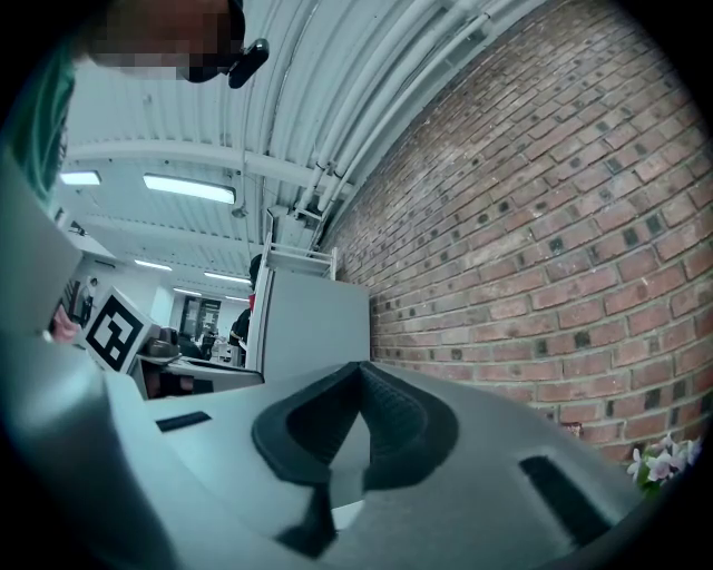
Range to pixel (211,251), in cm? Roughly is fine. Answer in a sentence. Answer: Seen from the camera, pixel (211,251) lies at a depth of 285 centimetres.
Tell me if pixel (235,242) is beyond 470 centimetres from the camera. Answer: No
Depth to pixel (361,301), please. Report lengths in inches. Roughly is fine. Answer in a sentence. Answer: The range from the camera to pixel (361,301) is 34 inches.
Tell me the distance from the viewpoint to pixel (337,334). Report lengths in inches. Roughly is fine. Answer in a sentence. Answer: Pixel (337,334) has a depth from the camera of 29 inches.
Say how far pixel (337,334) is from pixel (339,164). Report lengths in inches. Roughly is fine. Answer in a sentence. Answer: distance from pixel (337,334) to pixel (339,164) is roughly 50 inches
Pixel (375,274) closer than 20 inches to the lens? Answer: No
